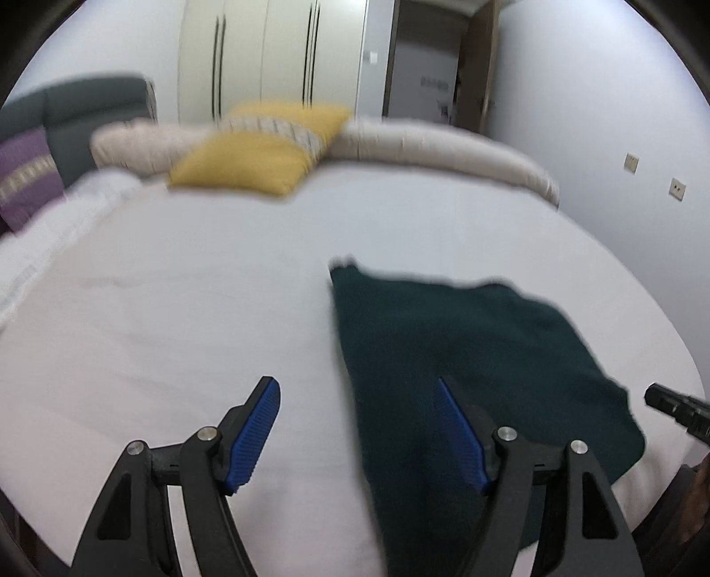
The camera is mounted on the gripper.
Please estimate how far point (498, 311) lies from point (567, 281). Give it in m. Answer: I get 0.275 meters.
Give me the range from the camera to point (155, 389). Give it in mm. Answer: About 187 millimeters from the camera.
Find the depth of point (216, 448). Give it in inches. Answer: It's roughly 2.7 inches from the lens.
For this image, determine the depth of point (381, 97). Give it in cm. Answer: About 218.3 centimeters.
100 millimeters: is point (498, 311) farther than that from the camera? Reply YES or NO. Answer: YES
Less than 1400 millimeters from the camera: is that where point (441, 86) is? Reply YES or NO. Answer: NO
